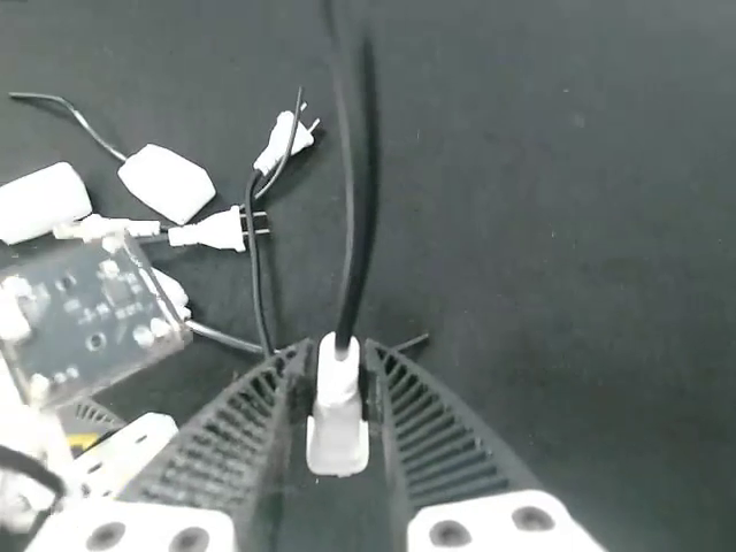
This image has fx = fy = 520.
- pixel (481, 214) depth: 28.2cm
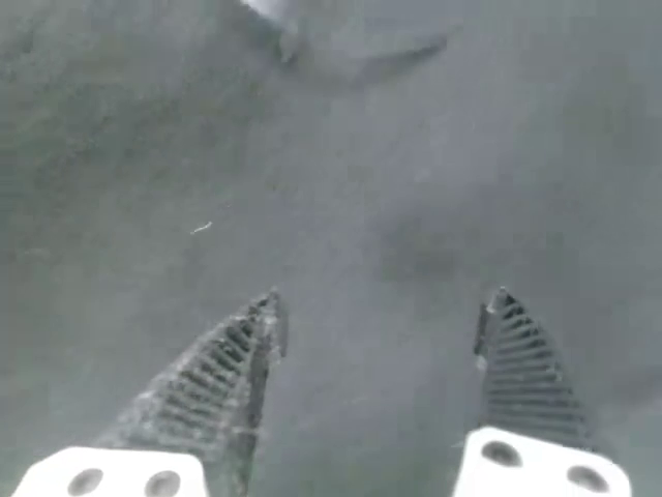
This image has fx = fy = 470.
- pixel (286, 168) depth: 17.2cm
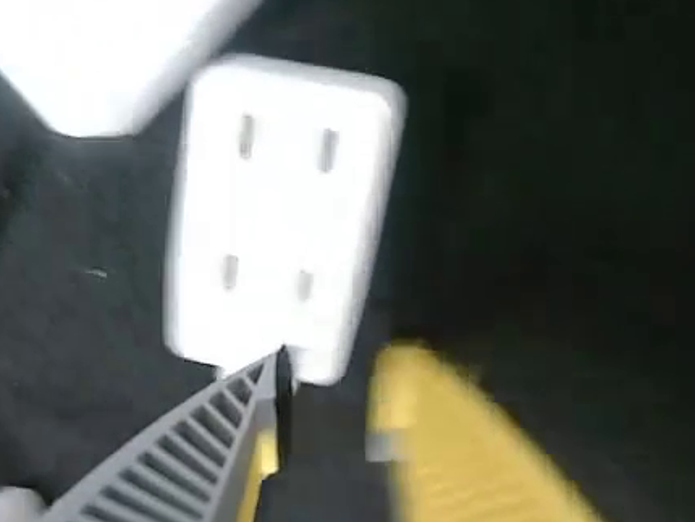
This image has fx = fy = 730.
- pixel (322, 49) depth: 12.1cm
